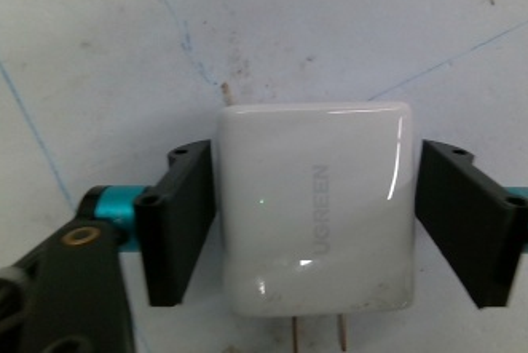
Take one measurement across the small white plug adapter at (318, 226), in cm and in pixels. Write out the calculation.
True span ≈ 4.8 cm
Edges: (314, 105), (321, 314)
Apparent span = √((321 − 314)² + (314 − 105)²) = 209 px
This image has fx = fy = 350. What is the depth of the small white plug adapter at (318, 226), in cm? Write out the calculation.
Distance from the camera = focal length × true span ÷ apparent span = 350 × 4.8 ÷ 209 = 8.0 cm
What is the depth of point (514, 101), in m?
0.107
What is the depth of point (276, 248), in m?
0.080
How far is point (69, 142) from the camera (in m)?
0.102
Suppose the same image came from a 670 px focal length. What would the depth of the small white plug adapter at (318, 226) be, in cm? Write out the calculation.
Distance from the camera = focal length × true span ÷ apparent span = 670 × 4.8 ÷ 209 = 15.4 cm
